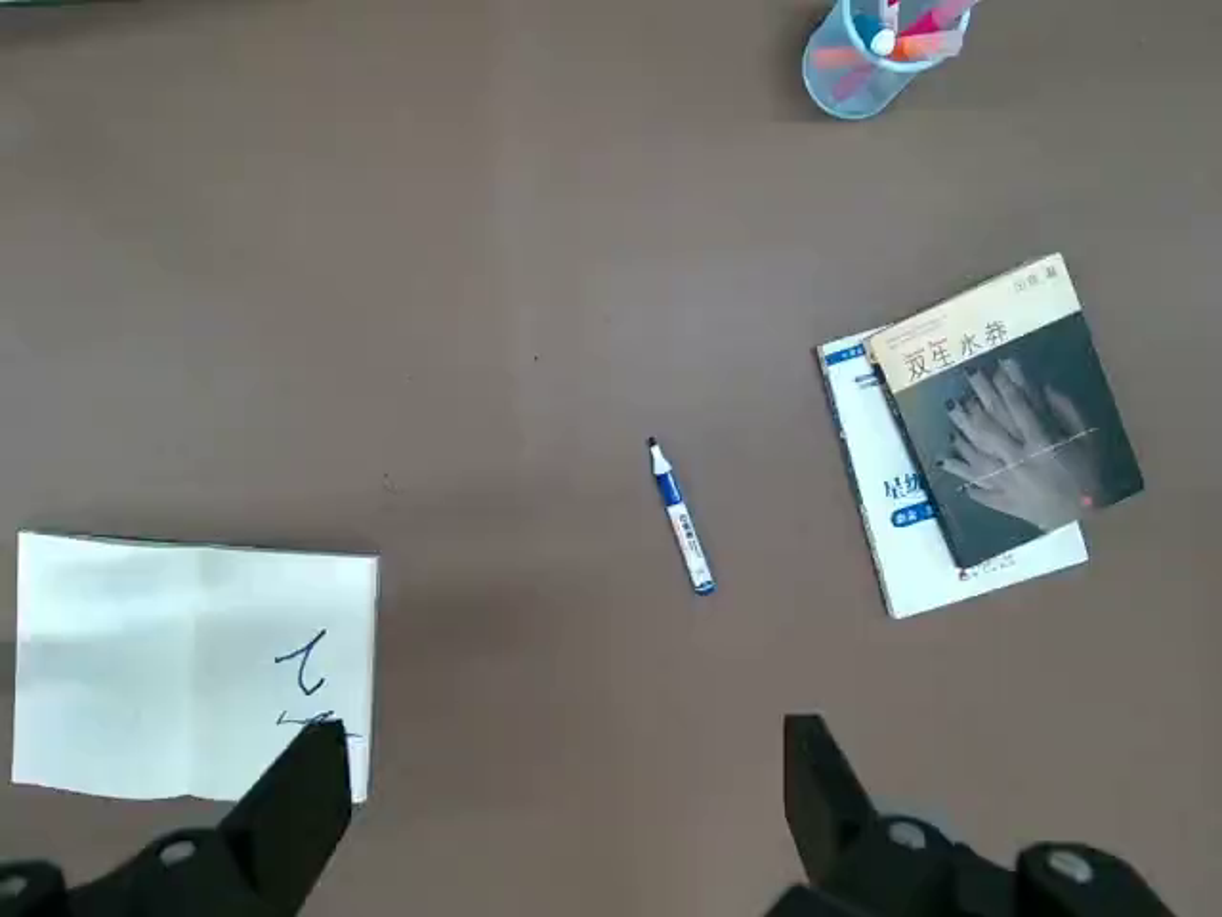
If the image is revealed gradually from the bottom up, which of the marker at (663, 476) or the white book at (176, 663) appears last? the marker
Which direction, right or left, would a camera pan that heads away from the white book at (176, 663)? right
Would pushing the marker at (663, 476) to the right, as seen from the camera, move it toward the white book at (176, 663)? no
Is a small rightward camera yaw a good way to centre the dark hand-picture book cover at (995, 377)? yes
